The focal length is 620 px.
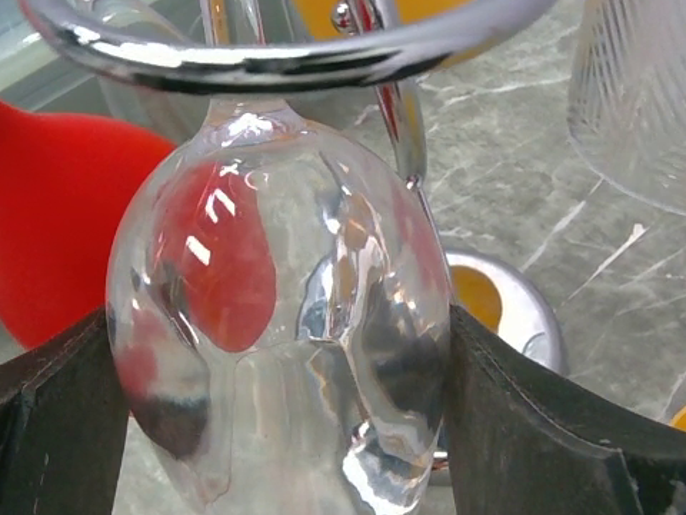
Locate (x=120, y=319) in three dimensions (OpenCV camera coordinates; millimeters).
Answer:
(-41, 12, 114)

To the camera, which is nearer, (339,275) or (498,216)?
(339,275)

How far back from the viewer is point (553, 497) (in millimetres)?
79

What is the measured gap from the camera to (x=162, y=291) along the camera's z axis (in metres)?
0.106

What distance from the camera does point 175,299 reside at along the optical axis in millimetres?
105

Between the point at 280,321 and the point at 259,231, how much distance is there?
0.051 feet

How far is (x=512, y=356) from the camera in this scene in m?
0.110

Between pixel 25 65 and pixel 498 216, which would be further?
pixel 498 216

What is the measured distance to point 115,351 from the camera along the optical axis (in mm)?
121

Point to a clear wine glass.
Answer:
[282, 358]

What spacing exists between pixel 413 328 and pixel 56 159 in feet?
0.311

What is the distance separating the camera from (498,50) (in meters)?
0.526

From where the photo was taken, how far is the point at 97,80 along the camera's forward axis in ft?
1.269

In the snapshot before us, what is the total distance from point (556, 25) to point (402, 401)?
1.632 feet

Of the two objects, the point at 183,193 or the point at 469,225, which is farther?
the point at 469,225

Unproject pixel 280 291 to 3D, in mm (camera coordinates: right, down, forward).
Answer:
(-11, 6, 104)

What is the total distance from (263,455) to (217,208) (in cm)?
4.5

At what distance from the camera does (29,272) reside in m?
0.155
